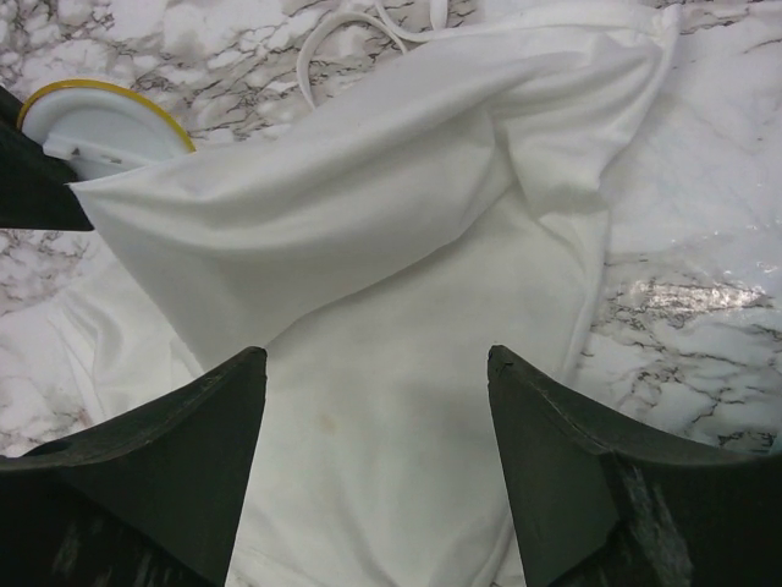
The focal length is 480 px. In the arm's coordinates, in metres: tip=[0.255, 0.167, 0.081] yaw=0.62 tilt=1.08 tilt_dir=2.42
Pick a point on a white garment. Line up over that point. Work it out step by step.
White garment: pixel (419, 229)
Going straight down, the gripper lands at: (440, 363)
Gap right in the picture ~ 0.007 m (measured in the arm's xy plane; from this camera angle, the point appears left of the landing spot)
Gap up in the picture ~ 0.048 m
Picture right, in the arm's axes = (cos(yaw), sin(yaw)) = (cos(0.62), sin(0.62)) = (0.814, 0.581)
Picture up, in the arm's axes = (-sin(yaw), cos(yaw)) = (-0.581, 0.814)
Move = gap right * picture right + gap up * picture up = 0.007 * (0.814, 0.581) + 0.048 * (-0.581, 0.814) = (-0.022, 0.043) m
New position = tip + move = (0.255, 0.167) + (-0.022, 0.043) = (0.233, 0.210) m
Length of the move = sqrt((-0.022)**2 + 0.043**2) = 0.048 m
Lined up before the move (within 0.02 m)? 0.048 >= 0.02, so no
